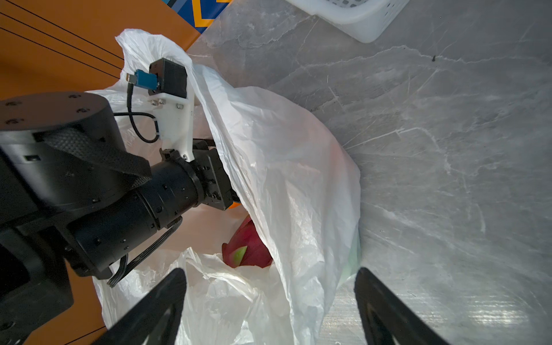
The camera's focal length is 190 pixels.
- how far away is the dragon fruit located at x=248, y=248 from pixel x=52, y=112
- 8.3 inches.
- How much more depth does pixel x=446, y=188 have than pixel x=277, y=111?
- 1.2 inches.
- Please tell me the depth of pixel x=138, y=91 as seen from the camera.
- 7.4 inches.
- Which is the more faraway one, the dragon fruit located at x=248, y=248 or pixel x=94, y=215?
- The dragon fruit located at x=248, y=248.
